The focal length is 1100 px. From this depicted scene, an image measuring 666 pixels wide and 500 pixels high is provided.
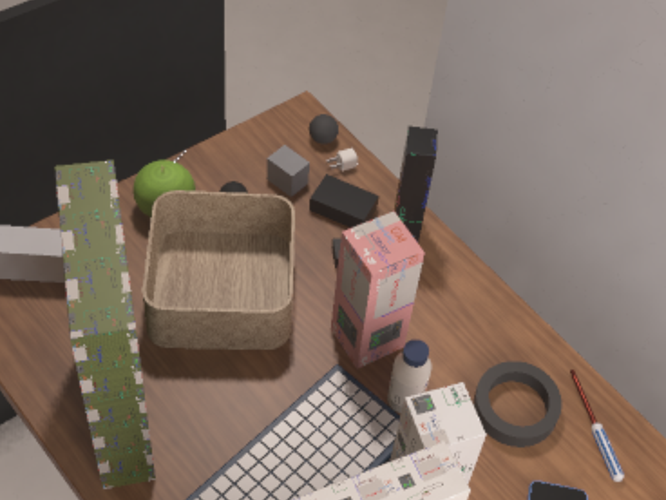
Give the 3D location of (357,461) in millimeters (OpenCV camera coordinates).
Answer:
(29, 244, 1285)

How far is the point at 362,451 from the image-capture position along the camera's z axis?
1.292 m

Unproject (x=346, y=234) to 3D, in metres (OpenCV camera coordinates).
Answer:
(0.016, -0.018, 1.250)

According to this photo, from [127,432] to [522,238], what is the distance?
943mm

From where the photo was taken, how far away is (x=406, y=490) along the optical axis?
98.5 centimetres

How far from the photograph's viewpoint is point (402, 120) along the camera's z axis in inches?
109.29

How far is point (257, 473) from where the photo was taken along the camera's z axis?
126.9cm

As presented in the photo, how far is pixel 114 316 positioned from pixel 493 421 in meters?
0.504

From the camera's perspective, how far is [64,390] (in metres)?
1.339

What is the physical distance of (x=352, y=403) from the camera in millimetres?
1330

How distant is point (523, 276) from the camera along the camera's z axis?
77.55 inches

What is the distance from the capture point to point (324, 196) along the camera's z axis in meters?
1.510

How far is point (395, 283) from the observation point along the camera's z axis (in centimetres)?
126.2

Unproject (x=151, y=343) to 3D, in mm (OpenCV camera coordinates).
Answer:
(-222, 114, 1384)
